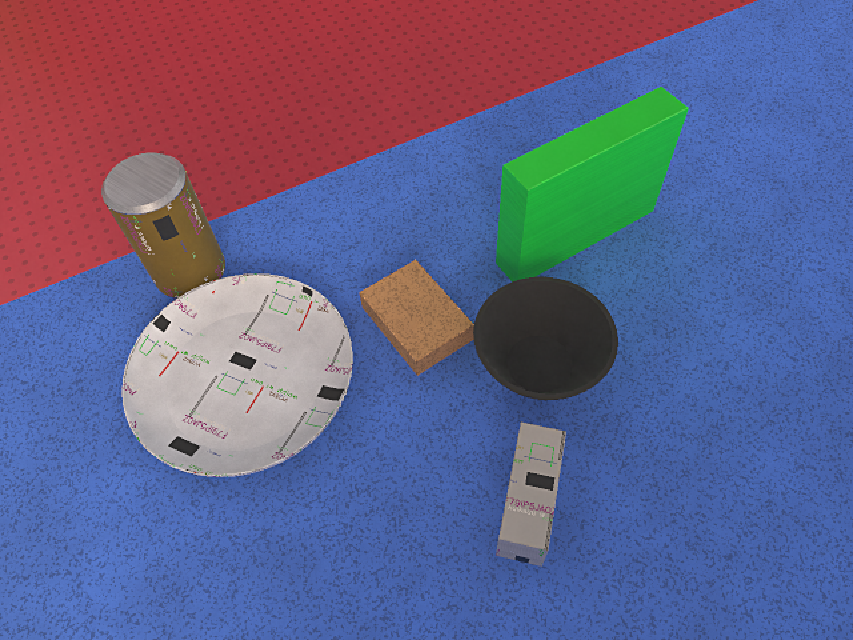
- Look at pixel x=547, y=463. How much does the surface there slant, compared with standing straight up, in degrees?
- 90 deg
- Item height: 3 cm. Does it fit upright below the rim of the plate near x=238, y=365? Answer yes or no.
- no
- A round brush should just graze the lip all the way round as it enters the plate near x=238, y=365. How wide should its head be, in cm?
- 18 cm
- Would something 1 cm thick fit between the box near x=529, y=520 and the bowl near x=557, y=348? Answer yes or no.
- yes
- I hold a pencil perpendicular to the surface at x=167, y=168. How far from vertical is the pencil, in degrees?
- 0 deg
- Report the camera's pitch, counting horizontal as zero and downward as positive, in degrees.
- 57 deg
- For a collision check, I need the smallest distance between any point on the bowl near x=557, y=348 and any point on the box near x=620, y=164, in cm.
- 3 cm
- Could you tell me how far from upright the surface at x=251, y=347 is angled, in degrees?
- 90 deg
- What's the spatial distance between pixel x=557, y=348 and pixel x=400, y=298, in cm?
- 14 cm
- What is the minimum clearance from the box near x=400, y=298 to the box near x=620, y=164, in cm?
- 6 cm
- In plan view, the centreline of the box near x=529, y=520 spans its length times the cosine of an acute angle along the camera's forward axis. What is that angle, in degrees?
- 17 deg
